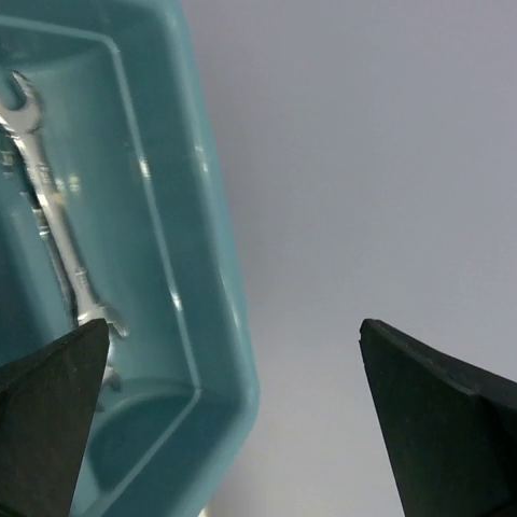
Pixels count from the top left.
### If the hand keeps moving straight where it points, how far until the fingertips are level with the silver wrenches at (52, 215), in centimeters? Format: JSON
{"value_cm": 10.8}

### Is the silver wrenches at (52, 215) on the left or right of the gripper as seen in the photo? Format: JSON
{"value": "left"}

